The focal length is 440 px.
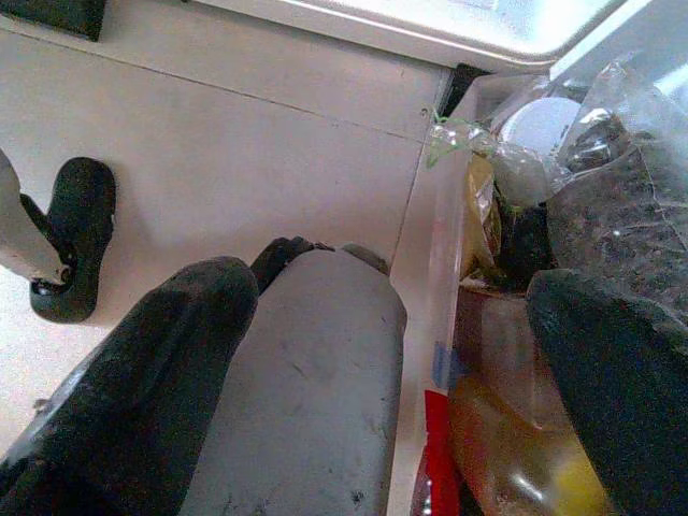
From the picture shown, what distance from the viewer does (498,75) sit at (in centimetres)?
48.2

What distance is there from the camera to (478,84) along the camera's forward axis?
19.13 inches

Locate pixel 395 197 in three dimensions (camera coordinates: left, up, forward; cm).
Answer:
(-6.5, 7.2, 55.8)

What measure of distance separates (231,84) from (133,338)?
54.0 cm

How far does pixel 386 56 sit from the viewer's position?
1.802 feet

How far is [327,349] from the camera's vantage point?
0.135 metres

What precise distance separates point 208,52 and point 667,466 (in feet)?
1.956

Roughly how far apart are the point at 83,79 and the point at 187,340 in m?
0.594

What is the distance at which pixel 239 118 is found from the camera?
54.5 centimetres

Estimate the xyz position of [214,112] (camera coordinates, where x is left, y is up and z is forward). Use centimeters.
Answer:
(16.3, 17.7, 54.3)

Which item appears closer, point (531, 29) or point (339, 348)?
point (339, 348)

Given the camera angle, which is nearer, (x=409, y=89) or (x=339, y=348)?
(x=339, y=348)

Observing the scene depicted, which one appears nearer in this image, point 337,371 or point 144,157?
point 337,371

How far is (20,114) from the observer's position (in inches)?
20.77

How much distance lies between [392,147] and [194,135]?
0.825ft

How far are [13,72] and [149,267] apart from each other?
28.7cm

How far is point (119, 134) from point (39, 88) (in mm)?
109

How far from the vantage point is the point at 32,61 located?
52.7cm

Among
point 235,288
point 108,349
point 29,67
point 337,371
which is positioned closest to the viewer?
point 108,349

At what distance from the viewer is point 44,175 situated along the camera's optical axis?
20.87 inches

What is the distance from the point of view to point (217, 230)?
545 mm

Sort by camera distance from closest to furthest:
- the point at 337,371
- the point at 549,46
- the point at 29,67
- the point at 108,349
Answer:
the point at 108,349, the point at 337,371, the point at 549,46, the point at 29,67

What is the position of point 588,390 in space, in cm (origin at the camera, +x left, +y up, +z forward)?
(-4.6, -2.6, 8.1)
